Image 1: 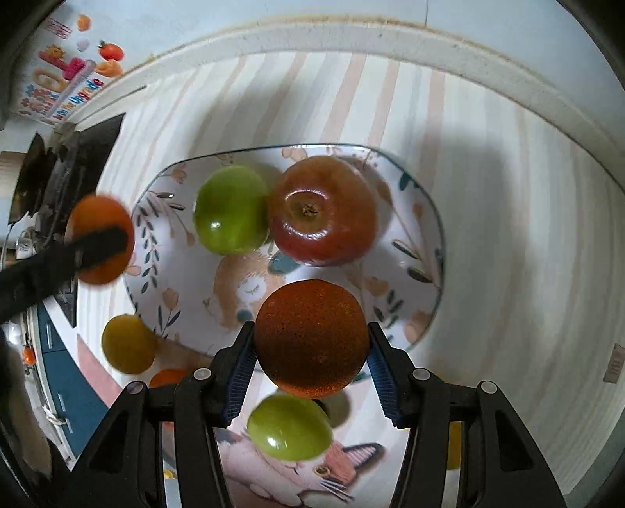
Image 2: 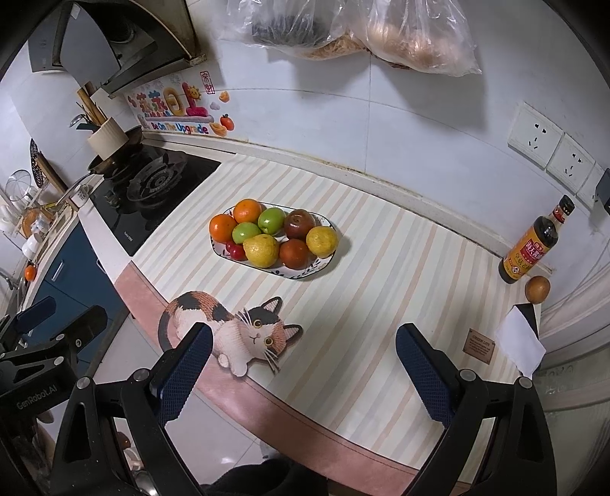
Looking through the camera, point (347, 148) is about 0.48 m away.
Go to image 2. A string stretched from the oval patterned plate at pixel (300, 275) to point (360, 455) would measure 0.34 m.
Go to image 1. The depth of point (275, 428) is 0.13 m.
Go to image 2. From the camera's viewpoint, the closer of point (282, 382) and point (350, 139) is point (282, 382).
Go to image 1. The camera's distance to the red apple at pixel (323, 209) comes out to 0.11 m.
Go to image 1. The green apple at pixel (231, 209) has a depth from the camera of 0.13 m.
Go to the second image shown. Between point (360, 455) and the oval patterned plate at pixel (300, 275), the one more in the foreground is point (360, 455).
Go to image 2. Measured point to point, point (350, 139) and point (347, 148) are 0.03 m apart.
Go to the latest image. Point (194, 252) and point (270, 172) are 0.30 m apart.
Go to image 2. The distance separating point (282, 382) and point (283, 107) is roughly 0.57 m.
